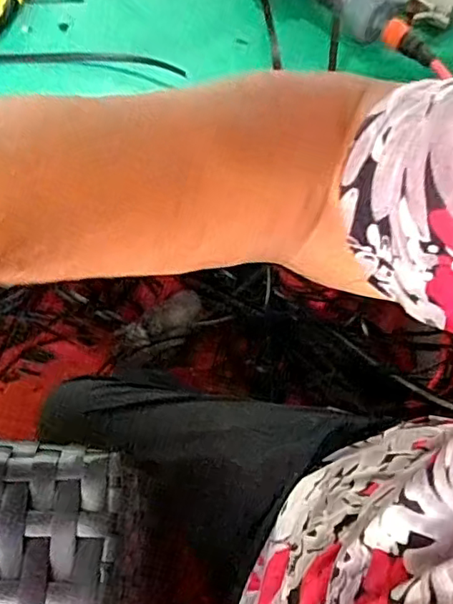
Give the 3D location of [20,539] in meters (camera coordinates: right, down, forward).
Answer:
(-0.073, 0.086, 0.189)

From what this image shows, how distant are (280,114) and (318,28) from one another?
52.5 cm

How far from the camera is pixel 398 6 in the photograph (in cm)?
68.2

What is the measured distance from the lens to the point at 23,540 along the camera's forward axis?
189 mm

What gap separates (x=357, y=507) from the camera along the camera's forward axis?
1.250 feet

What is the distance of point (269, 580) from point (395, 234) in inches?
11.27

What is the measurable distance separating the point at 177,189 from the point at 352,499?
29.1 cm

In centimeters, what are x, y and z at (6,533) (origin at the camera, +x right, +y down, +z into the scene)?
(-7.8, 8.3, 18.9)

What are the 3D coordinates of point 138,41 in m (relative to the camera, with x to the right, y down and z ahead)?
(-0.101, -0.294, 0.706)

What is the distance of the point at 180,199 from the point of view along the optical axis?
0.627ft

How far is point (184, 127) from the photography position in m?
0.187

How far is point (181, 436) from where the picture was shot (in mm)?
473

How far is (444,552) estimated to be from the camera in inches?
9.83

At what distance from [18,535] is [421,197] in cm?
19.4

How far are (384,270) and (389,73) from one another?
1.648ft

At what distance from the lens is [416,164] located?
0.221m

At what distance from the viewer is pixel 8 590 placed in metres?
0.184

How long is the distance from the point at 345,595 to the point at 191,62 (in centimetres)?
59.7
